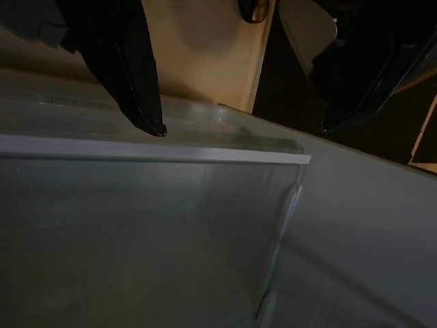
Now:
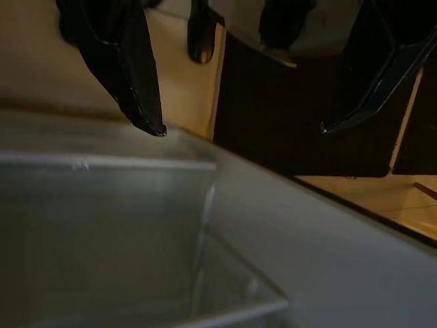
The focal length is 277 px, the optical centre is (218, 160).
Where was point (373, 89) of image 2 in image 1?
on the gripper
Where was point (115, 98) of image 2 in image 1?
on the gripper
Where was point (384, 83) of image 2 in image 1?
on the gripper
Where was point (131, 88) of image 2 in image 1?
on the gripper
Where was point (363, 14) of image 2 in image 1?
on the gripper
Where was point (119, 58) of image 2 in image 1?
on the gripper
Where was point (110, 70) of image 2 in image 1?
on the gripper
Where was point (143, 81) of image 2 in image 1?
on the gripper
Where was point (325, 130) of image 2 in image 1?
on the gripper
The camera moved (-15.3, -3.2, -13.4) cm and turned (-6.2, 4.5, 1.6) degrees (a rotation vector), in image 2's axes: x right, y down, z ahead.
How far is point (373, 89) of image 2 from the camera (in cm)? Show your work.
Match in image 1: it moves with the camera, so can't triangulate
Depth by eye ≈ 7.8 cm
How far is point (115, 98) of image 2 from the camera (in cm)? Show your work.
Match in image 1: it moves with the camera, so can't triangulate
Depth by eye ≈ 8.2 cm
